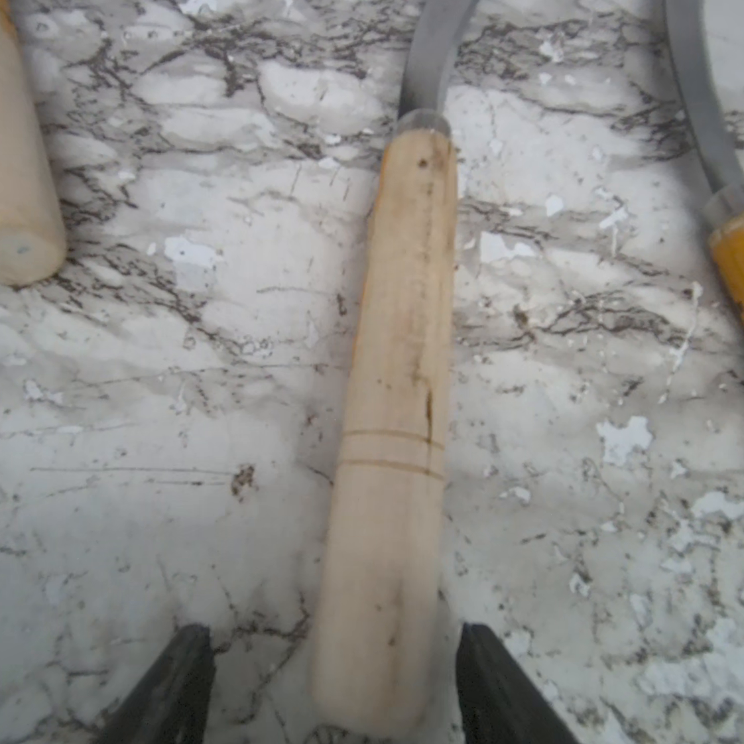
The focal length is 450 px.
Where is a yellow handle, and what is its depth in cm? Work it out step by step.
Pixel: (380, 583)
Opposite edges: (362, 731), (435, 131)
Apparent size = sqrt((435 - 362)**2 + (731 - 131)**2) = 604 px
Physical size ~ 12.8 cm
Depth = focal length * physical size / apparent size = 450 * 12.8 / 604 = 9.5 cm
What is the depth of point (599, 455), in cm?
11.8
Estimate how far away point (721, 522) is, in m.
0.115
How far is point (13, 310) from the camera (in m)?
0.117
